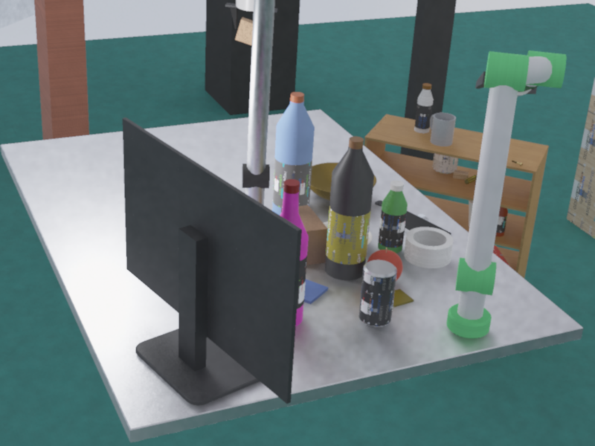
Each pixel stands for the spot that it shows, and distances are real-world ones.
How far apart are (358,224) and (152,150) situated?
0.511 meters

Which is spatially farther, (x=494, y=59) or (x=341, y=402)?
(x=341, y=402)

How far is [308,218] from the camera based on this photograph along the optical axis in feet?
7.408

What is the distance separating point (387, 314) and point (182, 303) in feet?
1.429

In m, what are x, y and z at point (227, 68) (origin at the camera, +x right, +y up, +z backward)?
(-0.375, 0.823, -5.434)

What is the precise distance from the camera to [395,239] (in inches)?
90.44

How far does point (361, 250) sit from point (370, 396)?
1296 millimetres

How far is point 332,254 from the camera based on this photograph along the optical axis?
85.82 inches

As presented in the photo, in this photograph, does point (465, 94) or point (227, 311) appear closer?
point (227, 311)

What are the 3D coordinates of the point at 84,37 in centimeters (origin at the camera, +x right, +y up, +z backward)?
(-92.5, 80.6, -442.3)

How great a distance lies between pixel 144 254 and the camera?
1957mm

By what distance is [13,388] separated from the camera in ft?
10.800

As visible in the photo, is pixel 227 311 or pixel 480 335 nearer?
pixel 227 311

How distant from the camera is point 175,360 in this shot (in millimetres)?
1881

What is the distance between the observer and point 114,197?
8.162 ft

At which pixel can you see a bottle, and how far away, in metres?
(293, 152), 2.324 metres

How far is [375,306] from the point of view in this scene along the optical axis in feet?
6.598

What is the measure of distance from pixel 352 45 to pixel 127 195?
4.960 m

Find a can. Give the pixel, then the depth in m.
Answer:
(377, 293), 1.997 m
